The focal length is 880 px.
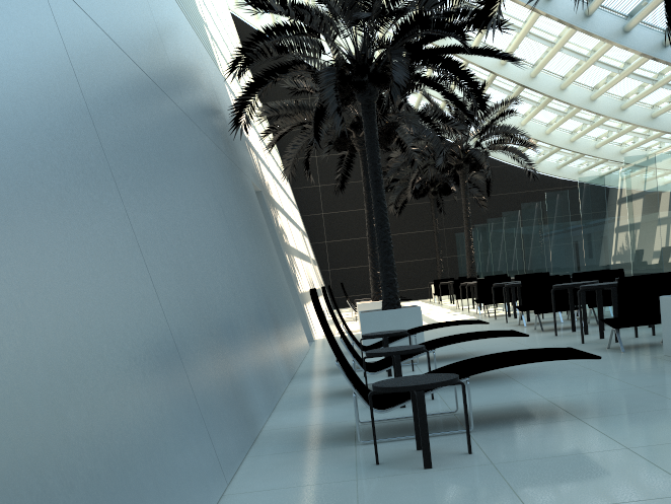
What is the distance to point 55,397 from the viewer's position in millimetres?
3173

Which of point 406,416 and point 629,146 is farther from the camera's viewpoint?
point 629,146

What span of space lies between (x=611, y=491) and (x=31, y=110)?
3309 millimetres

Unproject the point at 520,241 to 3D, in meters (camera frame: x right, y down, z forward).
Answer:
(5.32, -0.28, 25.50)

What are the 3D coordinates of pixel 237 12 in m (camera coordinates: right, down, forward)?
(-4.06, -9.91, 39.35)

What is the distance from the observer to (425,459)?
5.21 metres

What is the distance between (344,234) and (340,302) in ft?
9.80

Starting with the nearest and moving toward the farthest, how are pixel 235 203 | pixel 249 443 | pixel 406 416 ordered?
1. pixel 249 443
2. pixel 406 416
3. pixel 235 203

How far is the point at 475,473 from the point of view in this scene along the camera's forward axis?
495 centimetres

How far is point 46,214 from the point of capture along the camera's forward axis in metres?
3.89

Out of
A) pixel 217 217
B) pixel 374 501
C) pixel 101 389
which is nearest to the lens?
pixel 101 389

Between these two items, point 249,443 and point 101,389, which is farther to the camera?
point 249,443

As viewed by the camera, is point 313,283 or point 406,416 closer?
point 406,416

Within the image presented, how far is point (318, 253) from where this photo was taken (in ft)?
130

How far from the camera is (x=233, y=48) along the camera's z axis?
30077 millimetres

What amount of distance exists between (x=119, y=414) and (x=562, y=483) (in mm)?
2292

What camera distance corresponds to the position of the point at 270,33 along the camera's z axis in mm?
14735

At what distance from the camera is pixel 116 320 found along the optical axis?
14.2 feet

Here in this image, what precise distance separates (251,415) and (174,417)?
8.38 feet

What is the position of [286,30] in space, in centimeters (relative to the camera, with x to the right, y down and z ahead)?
(-76, -345, 1476)

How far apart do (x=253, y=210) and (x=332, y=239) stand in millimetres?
24580

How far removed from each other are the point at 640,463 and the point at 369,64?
429 inches

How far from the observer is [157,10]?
1122 centimetres
